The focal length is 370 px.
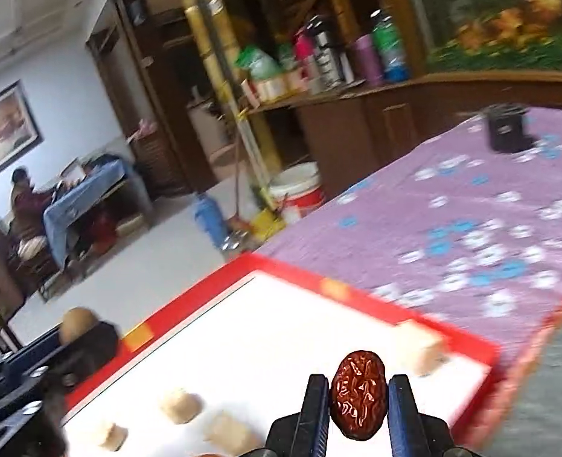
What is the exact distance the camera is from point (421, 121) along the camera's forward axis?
4.726 feet

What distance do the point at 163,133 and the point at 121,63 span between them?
1547 millimetres

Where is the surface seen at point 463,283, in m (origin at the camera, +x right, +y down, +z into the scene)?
(0.137, 0.039, 0.255)

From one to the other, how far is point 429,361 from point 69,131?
206.95 inches

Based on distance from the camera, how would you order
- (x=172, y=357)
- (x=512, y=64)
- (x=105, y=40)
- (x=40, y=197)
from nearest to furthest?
1. (x=172, y=357)
2. (x=512, y=64)
3. (x=40, y=197)
4. (x=105, y=40)

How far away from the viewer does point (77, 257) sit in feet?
11.21

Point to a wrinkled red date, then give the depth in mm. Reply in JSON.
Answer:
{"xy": [358, 403], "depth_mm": 100}

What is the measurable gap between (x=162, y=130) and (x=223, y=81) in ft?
5.68

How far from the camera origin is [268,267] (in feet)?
1.13

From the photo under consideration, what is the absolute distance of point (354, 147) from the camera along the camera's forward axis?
1613mm

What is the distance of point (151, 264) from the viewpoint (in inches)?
107.46

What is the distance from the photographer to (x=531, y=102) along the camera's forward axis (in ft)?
3.37

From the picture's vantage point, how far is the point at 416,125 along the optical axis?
145.2 centimetres

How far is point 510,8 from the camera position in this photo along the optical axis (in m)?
0.96

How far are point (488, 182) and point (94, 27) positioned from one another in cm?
510.0

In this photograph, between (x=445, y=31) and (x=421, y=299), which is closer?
(x=421, y=299)

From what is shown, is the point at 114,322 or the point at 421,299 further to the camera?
the point at 114,322

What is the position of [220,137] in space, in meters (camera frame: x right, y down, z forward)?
(-0.846, -1.240, 4.912)
